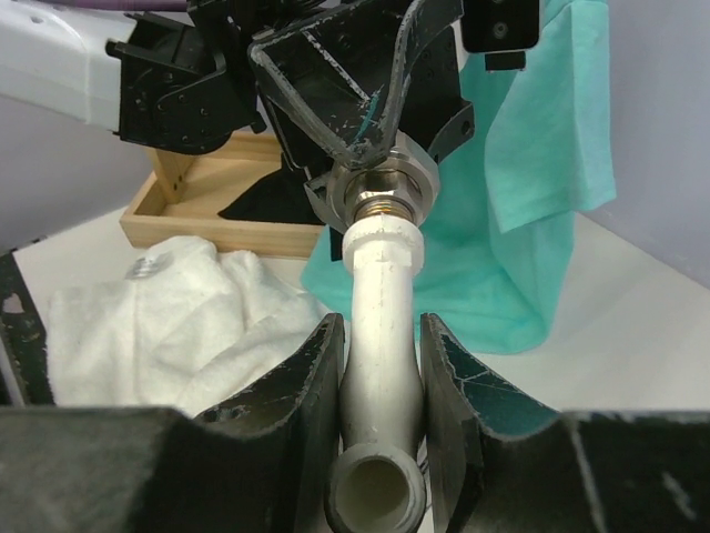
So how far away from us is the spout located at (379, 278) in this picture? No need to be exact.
Roughly 14 cm
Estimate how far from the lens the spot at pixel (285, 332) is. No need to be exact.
Roughly 51 cm
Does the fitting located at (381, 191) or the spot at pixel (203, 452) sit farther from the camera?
The fitting located at (381, 191)
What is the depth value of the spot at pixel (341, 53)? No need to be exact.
Roughly 20 cm
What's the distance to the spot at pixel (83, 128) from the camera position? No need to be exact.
Roughly 74 cm
